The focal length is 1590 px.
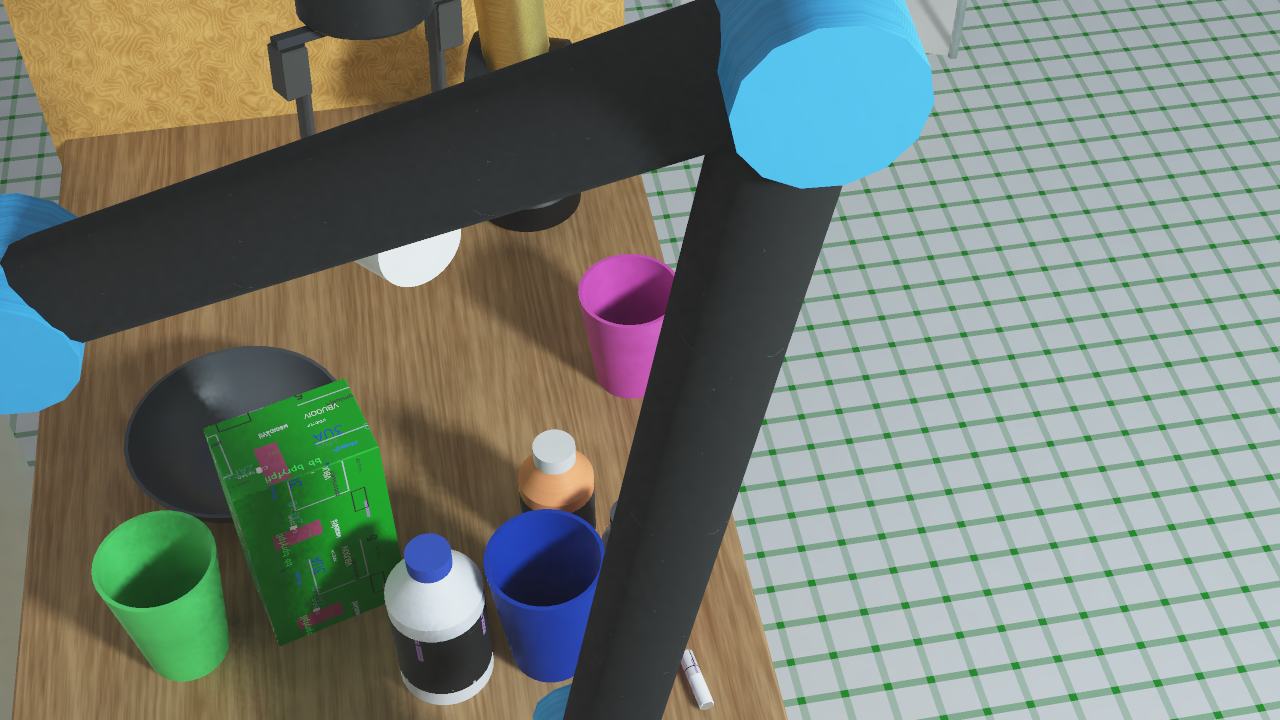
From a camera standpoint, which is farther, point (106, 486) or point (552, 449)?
point (106, 486)

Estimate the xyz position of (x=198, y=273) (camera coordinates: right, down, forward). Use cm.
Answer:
(-17.5, -3.4, 63.2)

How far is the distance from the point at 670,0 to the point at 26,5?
183.7 centimetres

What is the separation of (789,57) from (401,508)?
0.784m

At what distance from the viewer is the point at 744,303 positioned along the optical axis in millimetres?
589

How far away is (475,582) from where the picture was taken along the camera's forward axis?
3.437ft

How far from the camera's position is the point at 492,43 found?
1272 millimetres

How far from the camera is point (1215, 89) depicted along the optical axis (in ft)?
9.506

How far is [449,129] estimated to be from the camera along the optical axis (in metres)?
0.570

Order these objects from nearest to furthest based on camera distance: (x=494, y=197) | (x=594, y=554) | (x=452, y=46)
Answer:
(x=494, y=197) < (x=452, y=46) < (x=594, y=554)

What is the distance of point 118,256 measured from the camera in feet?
2.109

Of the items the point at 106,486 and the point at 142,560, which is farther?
the point at 106,486

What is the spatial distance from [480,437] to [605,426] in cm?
9.9

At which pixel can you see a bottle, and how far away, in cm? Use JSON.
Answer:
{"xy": [439, 622], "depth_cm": 103.0}

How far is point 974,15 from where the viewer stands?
9.998ft

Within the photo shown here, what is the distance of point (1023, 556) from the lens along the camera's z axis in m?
2.219

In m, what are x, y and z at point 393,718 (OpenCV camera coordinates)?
(-0.169, 0.246, 1.095)

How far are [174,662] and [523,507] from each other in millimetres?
261
